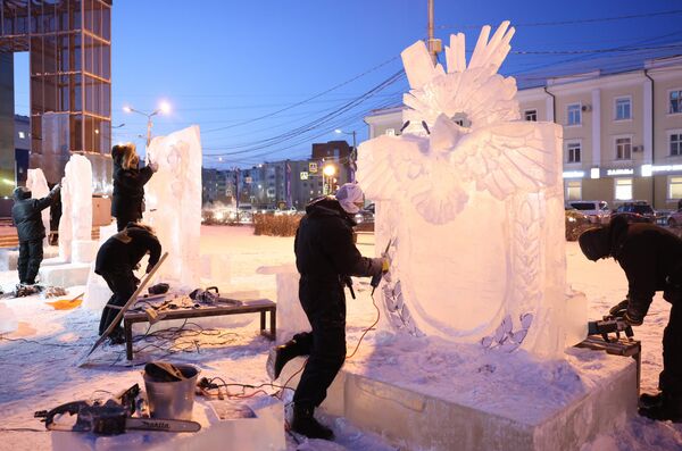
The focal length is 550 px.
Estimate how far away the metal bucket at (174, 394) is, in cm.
285.9
